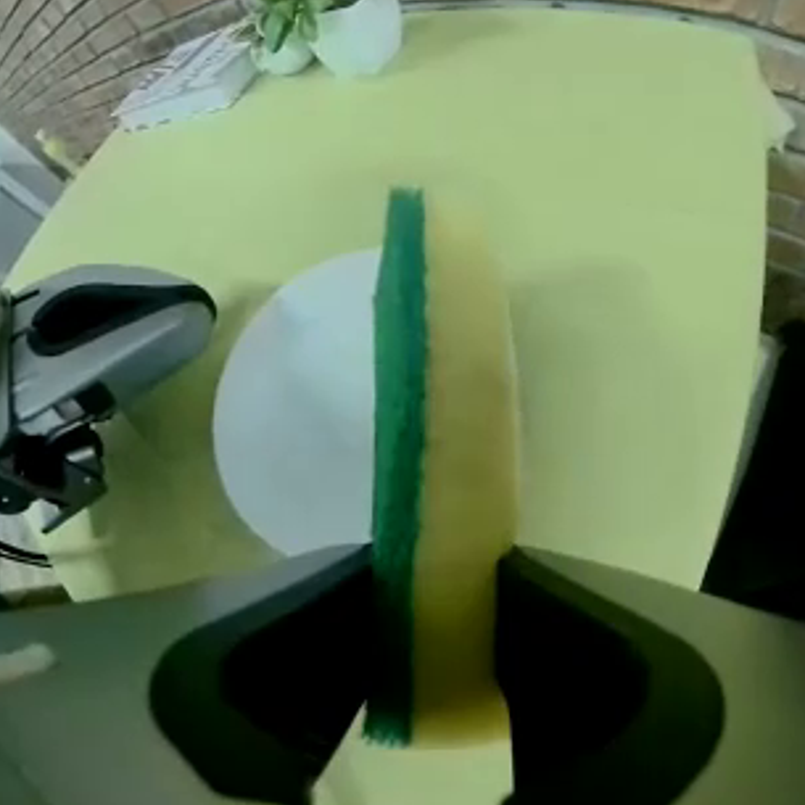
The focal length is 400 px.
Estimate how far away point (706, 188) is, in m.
0.189
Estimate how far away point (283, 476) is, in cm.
17.7
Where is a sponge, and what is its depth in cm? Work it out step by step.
Position in the image: (442, 315)
Endpoints: (377, 467), (516, 471)
Size in pixels = sqrt((516 - 377)**2 + (471 - 467)**2) = 139 px
True size ~ 3.5 cm
Depth = focal length * true size / size in pixels = 400 * 3.5 / 139 = 10.1 cm
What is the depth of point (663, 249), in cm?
18.2
